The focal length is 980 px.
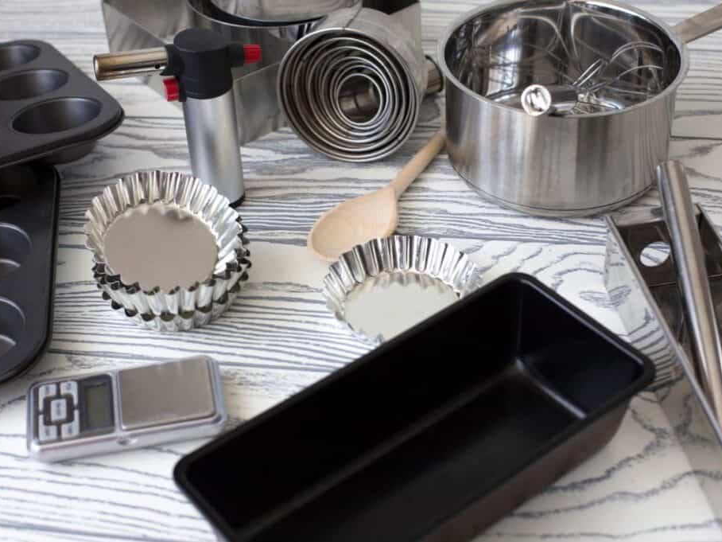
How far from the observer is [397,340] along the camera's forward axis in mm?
648

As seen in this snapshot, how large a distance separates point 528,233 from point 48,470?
0.43 meters

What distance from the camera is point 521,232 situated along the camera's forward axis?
83 centimetres

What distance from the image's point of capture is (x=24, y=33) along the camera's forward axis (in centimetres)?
113

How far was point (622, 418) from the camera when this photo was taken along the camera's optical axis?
622mm

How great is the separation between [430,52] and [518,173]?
326mm

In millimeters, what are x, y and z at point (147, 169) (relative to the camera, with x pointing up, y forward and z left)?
(96, 925, 202)

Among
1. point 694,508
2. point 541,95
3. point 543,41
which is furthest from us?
point 543,41

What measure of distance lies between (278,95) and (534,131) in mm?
245

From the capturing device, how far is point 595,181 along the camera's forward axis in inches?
30.9

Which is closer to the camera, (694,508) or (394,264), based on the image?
(694,508)

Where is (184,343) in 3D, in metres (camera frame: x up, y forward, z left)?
(-0.05, 0.74, 0.13)

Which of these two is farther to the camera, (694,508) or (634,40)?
(634,40)

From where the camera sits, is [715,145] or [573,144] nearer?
[573,144]

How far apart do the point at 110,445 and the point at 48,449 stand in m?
0.04

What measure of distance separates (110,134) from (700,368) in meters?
0.61

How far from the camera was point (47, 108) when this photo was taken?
2.90ft

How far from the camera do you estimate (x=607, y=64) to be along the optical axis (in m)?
0.89

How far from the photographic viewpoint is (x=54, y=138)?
826mm

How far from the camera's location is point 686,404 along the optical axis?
2.02 ft

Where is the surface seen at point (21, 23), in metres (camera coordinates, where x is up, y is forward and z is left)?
(0.29, 1.15, 0.40)

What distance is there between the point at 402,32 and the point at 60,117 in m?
0.32

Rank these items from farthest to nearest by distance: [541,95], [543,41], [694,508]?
1. [543,41]
2. [541,95]
3. [694,508]
